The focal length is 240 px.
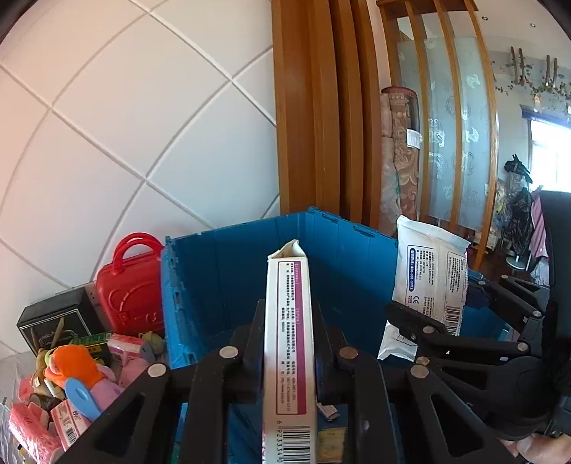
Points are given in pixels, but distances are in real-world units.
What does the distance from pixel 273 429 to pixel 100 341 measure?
65.0 centimetres

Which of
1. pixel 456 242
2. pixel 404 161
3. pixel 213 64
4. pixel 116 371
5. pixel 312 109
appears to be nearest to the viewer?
pixel 456 242

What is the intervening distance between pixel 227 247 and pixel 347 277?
0.295 meters

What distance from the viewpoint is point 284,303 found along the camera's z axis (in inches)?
3.80

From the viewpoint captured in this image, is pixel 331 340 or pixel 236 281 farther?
pixel 236 281

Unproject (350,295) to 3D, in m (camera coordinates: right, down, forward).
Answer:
(0.153, 0.148, 0.521)

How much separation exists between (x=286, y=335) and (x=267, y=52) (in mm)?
913

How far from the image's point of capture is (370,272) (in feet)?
1.512

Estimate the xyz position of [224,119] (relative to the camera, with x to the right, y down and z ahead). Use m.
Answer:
(-0.194, -0.361, 0.670)

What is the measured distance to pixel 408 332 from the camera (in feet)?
0.380

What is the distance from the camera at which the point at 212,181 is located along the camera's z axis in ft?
2.310

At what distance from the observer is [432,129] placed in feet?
3.531

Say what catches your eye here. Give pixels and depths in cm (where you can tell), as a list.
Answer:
- red toy suitcase (130, 291): 47.0 cm
- black box (54, 320)
- open blue crate (226, 280): 57.3 cm

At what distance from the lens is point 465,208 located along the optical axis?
1.039 meters

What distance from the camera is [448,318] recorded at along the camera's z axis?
0.122m

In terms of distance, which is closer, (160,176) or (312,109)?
(160,176)

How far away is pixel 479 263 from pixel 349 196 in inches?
34.32

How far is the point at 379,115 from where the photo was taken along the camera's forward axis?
0.859 m
